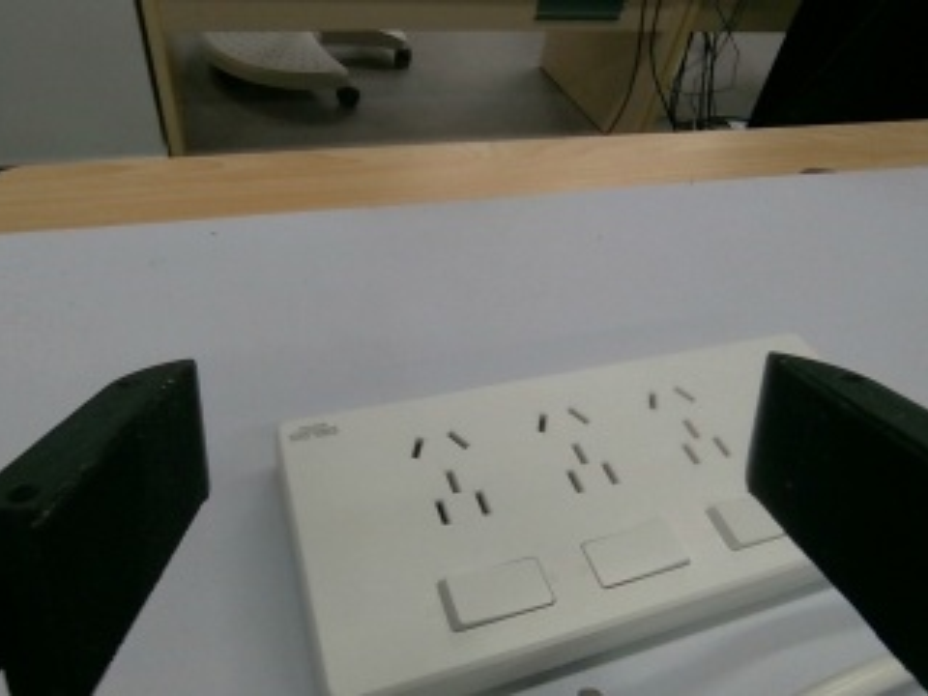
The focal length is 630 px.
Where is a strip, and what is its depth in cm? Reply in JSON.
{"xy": [549, 508], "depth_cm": 18.9}
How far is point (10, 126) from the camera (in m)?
1.267
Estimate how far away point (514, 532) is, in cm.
18.2
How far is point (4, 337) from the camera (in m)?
0.245
